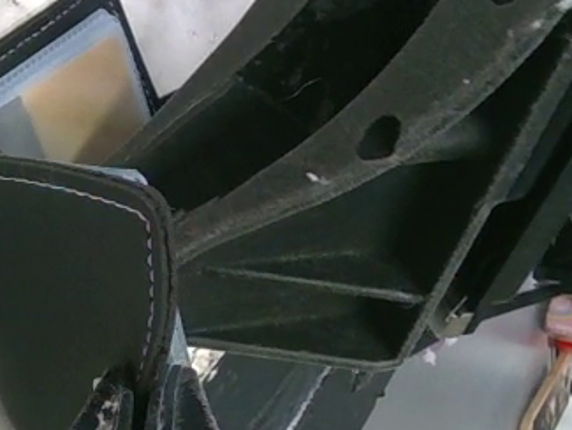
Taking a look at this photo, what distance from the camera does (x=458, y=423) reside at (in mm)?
576

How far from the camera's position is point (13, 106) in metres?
0.174

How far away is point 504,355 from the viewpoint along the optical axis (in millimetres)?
677

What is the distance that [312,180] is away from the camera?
0.150 metres

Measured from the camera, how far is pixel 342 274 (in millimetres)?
172

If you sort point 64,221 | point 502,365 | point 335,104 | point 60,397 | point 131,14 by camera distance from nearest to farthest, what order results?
point 64,221
point 60,397
point 335,104
point 131,14
point 502,365

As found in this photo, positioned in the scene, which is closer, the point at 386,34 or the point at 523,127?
the point at 523,127

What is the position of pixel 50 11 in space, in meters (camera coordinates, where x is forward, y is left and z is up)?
(0.188, 0.059, 0.050)

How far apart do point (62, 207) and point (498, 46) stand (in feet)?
0.258

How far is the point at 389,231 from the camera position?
0.572 feet

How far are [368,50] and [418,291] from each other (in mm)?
56

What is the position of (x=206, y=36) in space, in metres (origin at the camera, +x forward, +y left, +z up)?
(0.252, 0.026, 0.058)

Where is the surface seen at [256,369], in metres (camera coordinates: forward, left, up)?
(0.301, 0.012, -0.061)

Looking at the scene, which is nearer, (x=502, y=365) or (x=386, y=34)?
(x=386, y=34)

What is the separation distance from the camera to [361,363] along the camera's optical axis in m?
0.185

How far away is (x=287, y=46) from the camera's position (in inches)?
6.83

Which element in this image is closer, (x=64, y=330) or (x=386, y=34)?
(x=64, y=330)

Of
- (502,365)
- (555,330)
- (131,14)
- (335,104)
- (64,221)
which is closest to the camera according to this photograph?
(64,221)

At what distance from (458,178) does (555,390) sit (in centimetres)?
75.4

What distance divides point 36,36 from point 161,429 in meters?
0.113

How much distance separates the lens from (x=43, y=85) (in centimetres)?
18.2

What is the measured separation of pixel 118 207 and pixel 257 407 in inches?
7.67

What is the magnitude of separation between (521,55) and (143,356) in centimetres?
8.1
